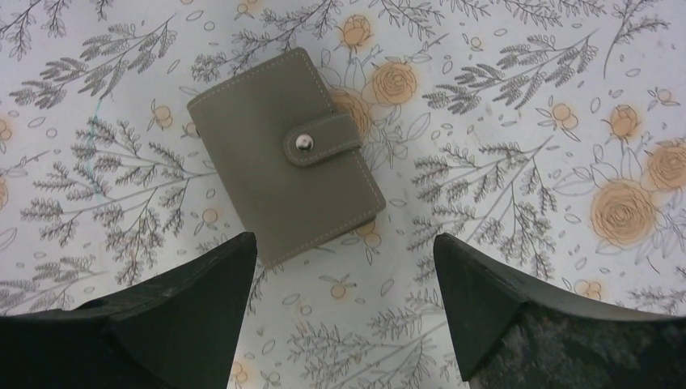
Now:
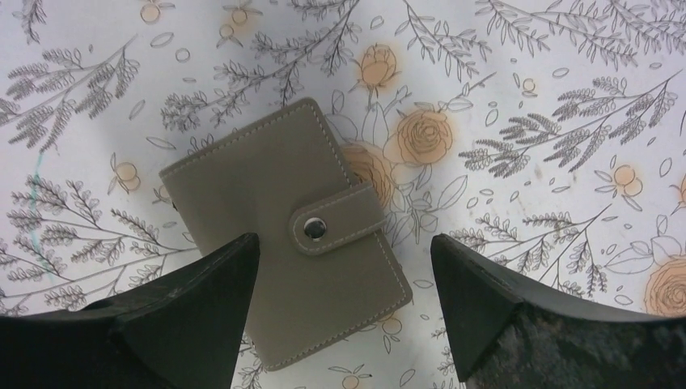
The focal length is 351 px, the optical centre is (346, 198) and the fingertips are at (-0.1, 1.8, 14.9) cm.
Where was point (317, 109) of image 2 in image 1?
[306, 56]
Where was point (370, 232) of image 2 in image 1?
[349, 147]
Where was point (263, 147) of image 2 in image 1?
[265, 83]
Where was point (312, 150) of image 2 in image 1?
[303, 85]
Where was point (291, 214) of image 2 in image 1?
[285, 132]
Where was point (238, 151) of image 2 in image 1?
[245, 86]
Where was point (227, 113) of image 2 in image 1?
[241, 68]
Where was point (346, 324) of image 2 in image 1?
[331, 225]
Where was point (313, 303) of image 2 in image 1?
[303, 207]
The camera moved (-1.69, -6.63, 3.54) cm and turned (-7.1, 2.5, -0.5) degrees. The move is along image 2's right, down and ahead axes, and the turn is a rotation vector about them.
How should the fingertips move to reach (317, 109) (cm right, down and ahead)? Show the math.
Same point in image 1: (306, 56)
Lens distortion: small
With the camera's turn undone = (306, 56) rotated by (7.1, -2.5, 0.5) degrees = (289, 1)
Disparity in y = 1 - 109 = -108 px
Pixels from centre = 1 - 198 = -197 px
Depth = (focal length * move down - pixels from centre * move ahead) / disparity = (351 * (-6.63) - (-197) * 3.54) / (-108) = (-2327.13 - (-697.38)) / (-108) = -1629.75 / (-108) = 15.1 cm
Right of the camera = (x - centre x) * depth / focal length = (317 - 346) * 15.1 / 351 = -1.2 cm
Down from the camera = (y - centre y) * depth / focal length = (109 - 198) * 15.1 / 351 = -3.8 cm
From the fingertips = (right, down, depth) - fingertips = (-1.2, -3.8, 15.1) - (-0.1, 1.8, 14.9) = (-1.1, -5.6, 0.2) cm
Is that point where the fingertips would close? no
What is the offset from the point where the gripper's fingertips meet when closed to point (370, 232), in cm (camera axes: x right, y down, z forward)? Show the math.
Same point in image 1: (349, 147)
Lens distortion: small
With the camera's turn undone = (349, 147) rotated by (7.1, -2.5, 0.5) degrees = (334, 101)
Disparity in y = 101 - 232 = -131 px
Pixels from centre = 101 - 198 = -97 px
Depth = (focal length * move down - pixels from centre * move ahead) / disparity = (351 * (-6.63) - (-97) * 3.54) / (-131) = (-2327.13 - (-343.38)) / (-131) = -1983.75 / (-131) = 15.1 cm
Right of the camera = (x - centre x) * depth / focal length = (370 - 346) * 15.1 / 351 = 1.0 cm
Down from the camera = (y - centre y) * depth / focal length = (232 - 198) * 15.1 / 351 = 1.5 cm
From the fingertips = (right, down, depth) - fingertips = (1.0, 1.5, 15.1) - (-0.1, 1.8, 14.9) = (1.1, -0.3, 0.2) cm
Is that point where the fingertips would close? yes
